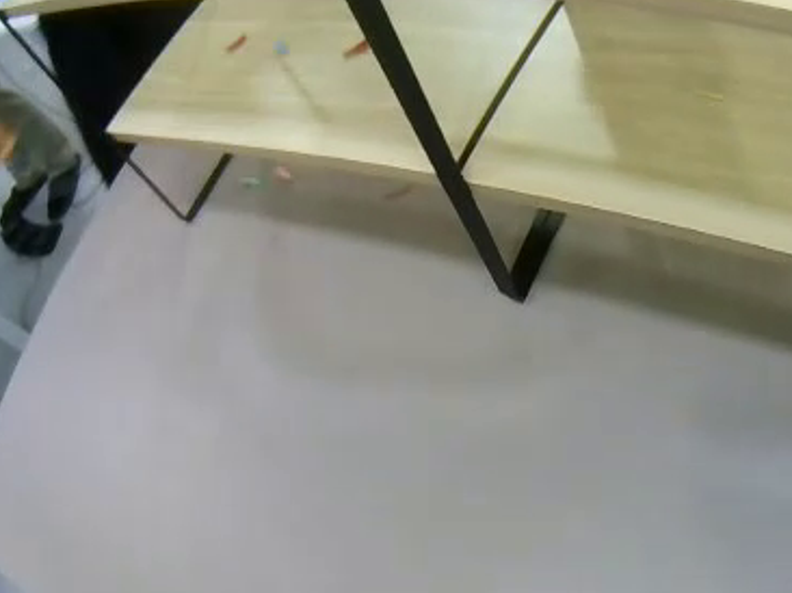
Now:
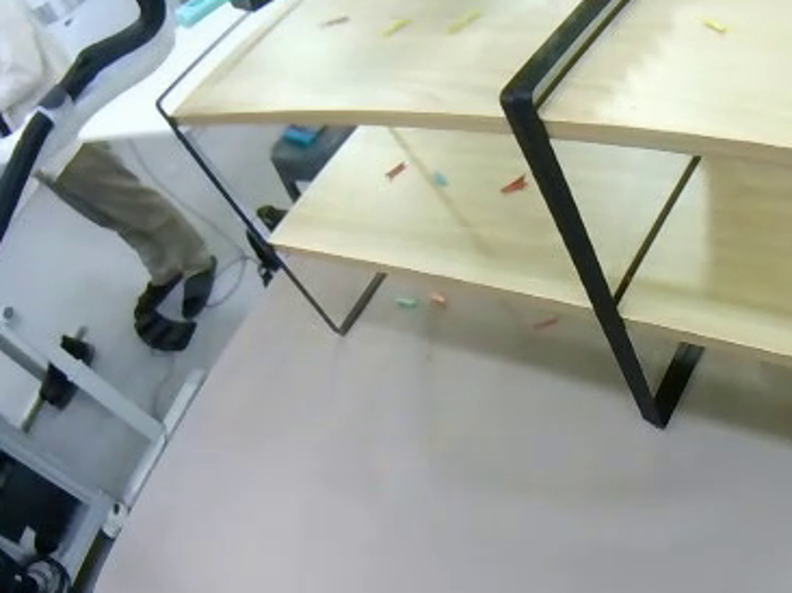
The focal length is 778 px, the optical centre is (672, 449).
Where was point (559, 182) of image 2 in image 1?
[390, 37]
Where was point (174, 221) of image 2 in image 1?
[35, 122]
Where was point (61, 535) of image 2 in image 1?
out of view
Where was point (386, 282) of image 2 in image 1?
[231, 163]
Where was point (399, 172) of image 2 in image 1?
[239, 45]
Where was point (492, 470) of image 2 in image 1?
[343, 356]
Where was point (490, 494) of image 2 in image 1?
[342, 382]
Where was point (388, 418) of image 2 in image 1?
[236, 308]
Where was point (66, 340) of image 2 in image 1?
out of view
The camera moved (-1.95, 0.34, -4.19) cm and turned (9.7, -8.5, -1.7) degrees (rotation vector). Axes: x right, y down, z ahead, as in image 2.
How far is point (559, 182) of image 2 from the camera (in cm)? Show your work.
Match in image 1: (390, 37)
Lens distortion: too large to triangulate
Depth ≈ 43.9 cm
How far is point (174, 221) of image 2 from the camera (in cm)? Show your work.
Match in image 1: (35, 122)
Lens distortion: too large to triangulate
Depth ≈ 209.0 cm
